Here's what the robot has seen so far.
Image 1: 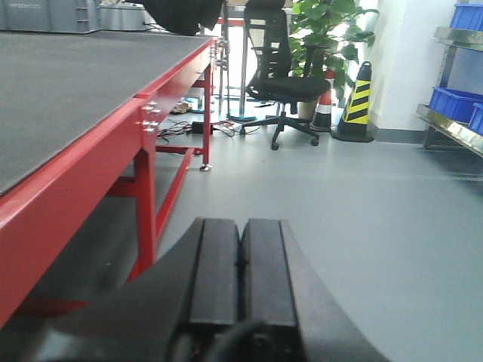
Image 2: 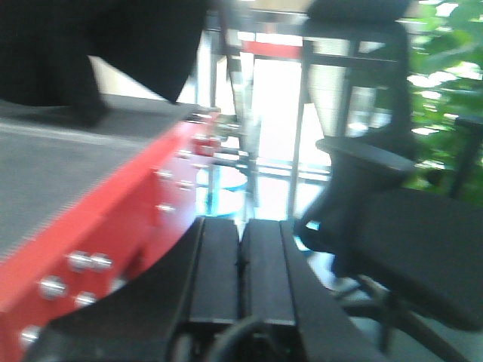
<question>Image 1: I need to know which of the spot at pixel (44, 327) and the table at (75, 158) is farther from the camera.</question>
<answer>The table at (75, 158) is farther.</answer>
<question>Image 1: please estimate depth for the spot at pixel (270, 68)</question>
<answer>Estimated at 3.08 m.</answer>
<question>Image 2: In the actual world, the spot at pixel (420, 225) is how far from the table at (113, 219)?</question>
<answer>About 0.86 m, straight-line.</answer>
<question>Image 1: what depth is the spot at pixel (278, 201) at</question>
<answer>The camera is 2.05 m from the spot at pixel (278, 201).</answer>
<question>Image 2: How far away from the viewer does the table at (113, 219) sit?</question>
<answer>0.41 m from the camera.</answer>
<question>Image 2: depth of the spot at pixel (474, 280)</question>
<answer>It's roughly 0.79 m from the lens.</answer>
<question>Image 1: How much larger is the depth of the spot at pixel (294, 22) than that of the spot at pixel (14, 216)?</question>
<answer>Depth difference is 2.90 m.</answer>
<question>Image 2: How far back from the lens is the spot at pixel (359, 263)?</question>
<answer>Maybe 0.88 m.</answer>
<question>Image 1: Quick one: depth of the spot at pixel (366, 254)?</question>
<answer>Roughly 1.64 m.</answer>
